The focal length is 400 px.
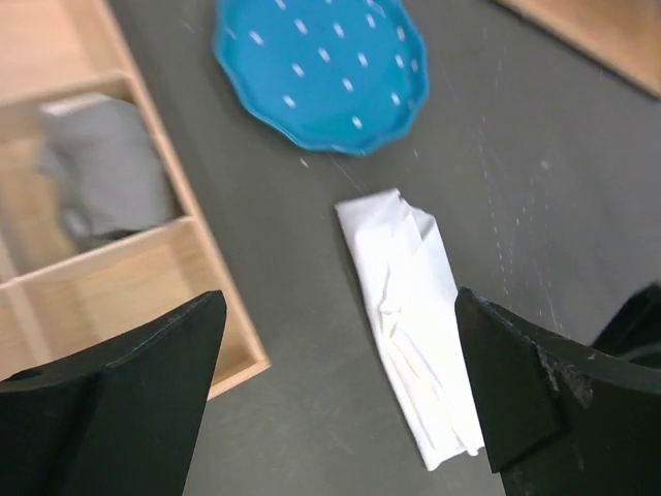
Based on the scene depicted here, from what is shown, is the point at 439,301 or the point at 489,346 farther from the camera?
the point at 439,301

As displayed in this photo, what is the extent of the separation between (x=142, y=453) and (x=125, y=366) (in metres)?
0.023

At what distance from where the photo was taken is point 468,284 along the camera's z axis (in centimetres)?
38.3

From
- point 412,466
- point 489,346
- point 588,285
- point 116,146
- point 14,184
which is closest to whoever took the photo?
point 489,346

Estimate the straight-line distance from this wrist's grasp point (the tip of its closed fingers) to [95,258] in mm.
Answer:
190

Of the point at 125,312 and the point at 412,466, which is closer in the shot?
the point at 125,312

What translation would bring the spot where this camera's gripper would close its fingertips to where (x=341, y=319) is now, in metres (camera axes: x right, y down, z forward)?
(0.004, 0.040, 0.189)

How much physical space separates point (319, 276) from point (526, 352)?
25.5 centimetres

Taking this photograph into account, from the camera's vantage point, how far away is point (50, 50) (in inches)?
12.02

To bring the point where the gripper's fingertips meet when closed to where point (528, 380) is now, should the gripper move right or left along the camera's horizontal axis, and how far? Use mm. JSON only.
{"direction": "right", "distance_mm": 43}

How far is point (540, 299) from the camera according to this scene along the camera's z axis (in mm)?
406

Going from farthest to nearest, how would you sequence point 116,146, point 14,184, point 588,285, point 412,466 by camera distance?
point 588,285
point 412,466
point 14,184
point 116,146

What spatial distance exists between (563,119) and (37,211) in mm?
523

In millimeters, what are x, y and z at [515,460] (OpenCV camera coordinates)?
(44, 52, 98)

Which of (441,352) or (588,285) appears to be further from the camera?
(588,285)

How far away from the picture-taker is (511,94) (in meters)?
0.447

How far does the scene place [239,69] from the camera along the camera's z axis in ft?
1.116

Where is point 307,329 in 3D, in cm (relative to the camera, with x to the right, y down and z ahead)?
(-2.3, 6.5, 32.8)

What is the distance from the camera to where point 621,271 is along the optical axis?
447 mm

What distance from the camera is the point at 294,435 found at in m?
0.310

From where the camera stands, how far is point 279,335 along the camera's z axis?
0.321 meters

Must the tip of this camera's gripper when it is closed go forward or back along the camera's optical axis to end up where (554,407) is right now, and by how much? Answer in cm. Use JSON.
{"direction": "back", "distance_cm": 6.9}

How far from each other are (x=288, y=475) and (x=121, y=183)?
9.47 inches

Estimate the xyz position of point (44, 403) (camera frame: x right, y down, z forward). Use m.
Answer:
(-0.044, 0.023, 0.060)

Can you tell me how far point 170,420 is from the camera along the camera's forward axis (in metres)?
0.104

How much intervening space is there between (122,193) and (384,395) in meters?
0.251

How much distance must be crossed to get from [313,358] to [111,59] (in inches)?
11.17
